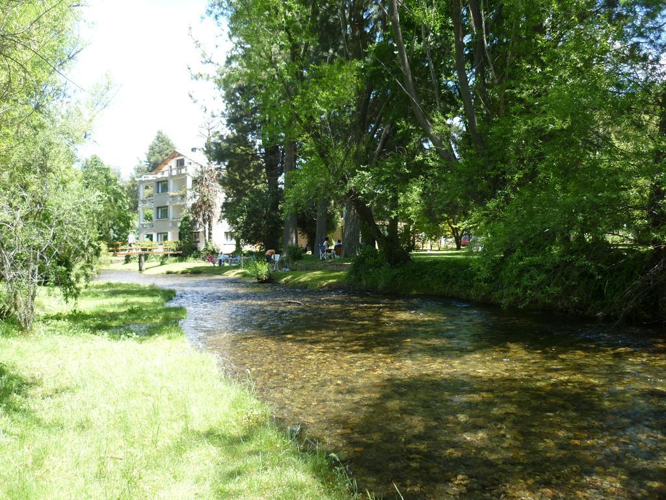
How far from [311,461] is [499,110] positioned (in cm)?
1539

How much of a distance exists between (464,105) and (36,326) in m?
14.7

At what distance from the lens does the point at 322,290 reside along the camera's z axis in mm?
24125

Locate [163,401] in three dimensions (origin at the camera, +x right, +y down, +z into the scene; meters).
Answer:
(-2.11, 1.88, 5.91)

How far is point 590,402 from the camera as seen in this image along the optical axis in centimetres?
674

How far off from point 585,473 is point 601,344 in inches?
253

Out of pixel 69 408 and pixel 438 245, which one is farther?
pixel 438 245

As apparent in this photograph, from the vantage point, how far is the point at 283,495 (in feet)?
12.6

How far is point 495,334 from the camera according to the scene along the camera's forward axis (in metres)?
11.7

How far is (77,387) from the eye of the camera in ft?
20.3

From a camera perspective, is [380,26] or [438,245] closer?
[380,26]

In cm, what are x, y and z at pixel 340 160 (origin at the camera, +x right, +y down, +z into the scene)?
(33, -398, 2117)

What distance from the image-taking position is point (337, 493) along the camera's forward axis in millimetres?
4094

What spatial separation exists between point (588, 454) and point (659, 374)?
3979 mm

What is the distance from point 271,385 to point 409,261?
52.6ft

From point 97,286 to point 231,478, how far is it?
2069 centimetres

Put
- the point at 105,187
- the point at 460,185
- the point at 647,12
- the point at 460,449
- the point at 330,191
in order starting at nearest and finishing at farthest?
1. the point at 460,449
2. the point at 647,12
3. the point at 460,185
4. the point at 330,191
5. the point at 105,187

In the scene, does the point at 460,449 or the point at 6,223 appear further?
the point at 6,223

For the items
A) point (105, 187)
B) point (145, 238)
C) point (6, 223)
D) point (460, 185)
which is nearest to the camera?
point (6, 223)

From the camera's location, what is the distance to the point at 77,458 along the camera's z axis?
4039 millimetres

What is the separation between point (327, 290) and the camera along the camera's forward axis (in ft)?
77.6

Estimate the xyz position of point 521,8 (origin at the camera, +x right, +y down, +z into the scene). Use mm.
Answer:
(5933, -7613, 14984)

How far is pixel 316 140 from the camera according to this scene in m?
21.2
